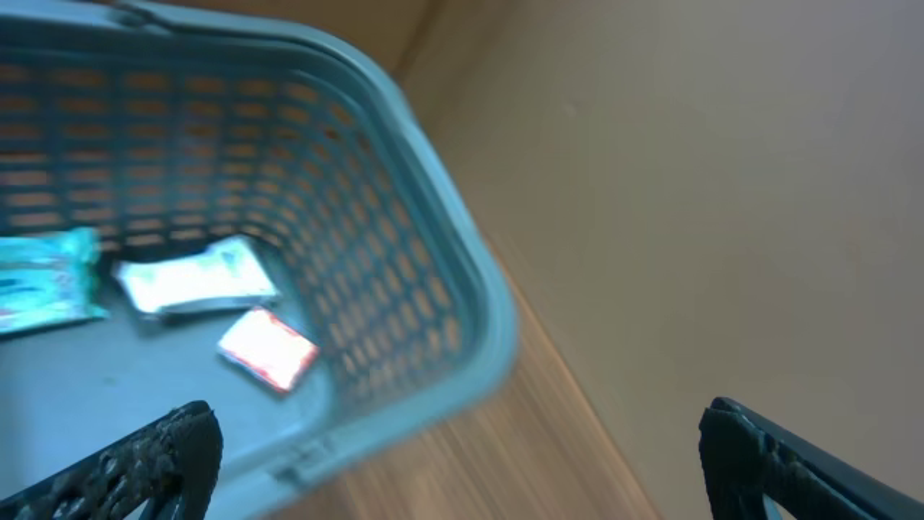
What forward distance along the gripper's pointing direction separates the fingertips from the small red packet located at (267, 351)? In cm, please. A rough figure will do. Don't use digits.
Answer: Twenty-nine centimetres
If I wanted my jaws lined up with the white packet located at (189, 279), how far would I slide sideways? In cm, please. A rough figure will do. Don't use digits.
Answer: Twenty-six centimetres left
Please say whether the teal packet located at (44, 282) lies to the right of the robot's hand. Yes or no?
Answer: No
